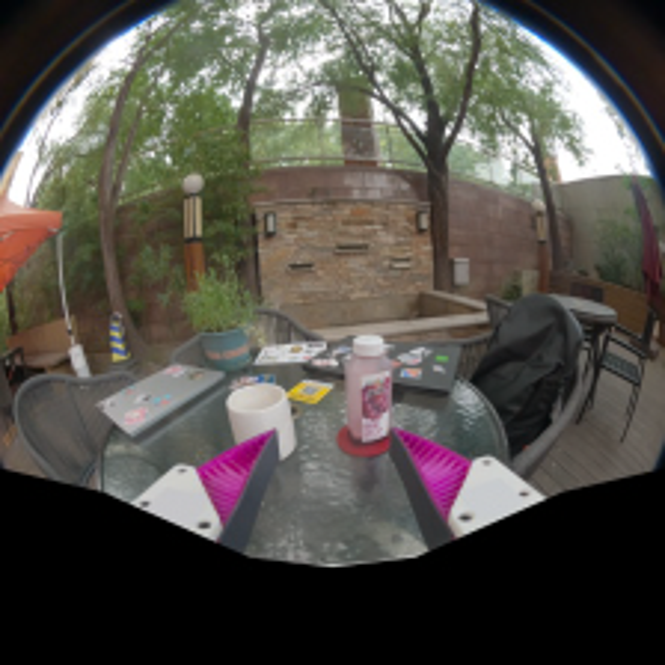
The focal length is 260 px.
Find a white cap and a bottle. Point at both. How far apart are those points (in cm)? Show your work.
White cap: pixel (366, 345), depth ≈ 34.7 cm
Bottle: pixel (369, 372), depth ≈ 34.7 cm
Offset in the image plane ≈ 3.7 cm
Depth offset = 34.7 - 34.7 = 0.0 cm
Straight-line distance = √(offset in the image plane² + depth offset²) = √(3.7² + 0.0²) = 3.7 cm
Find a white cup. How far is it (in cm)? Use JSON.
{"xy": [250, 414], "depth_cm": 30.6}
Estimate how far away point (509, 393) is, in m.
0.494
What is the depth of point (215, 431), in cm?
40.1
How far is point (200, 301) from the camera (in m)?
0.617
